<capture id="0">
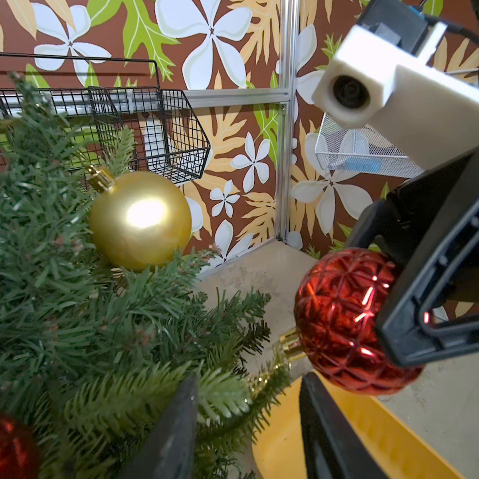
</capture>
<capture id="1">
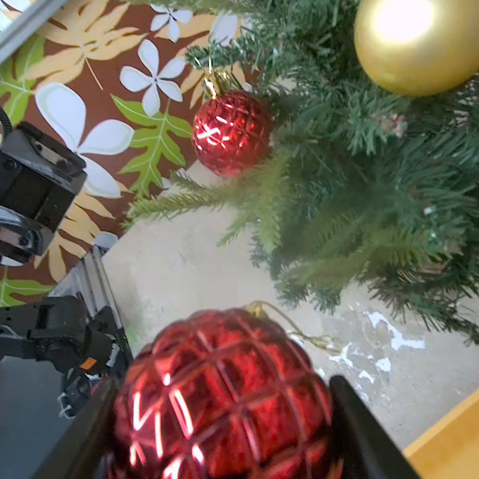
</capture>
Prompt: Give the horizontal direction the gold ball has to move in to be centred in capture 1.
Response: Left

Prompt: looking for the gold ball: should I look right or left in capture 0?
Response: Left

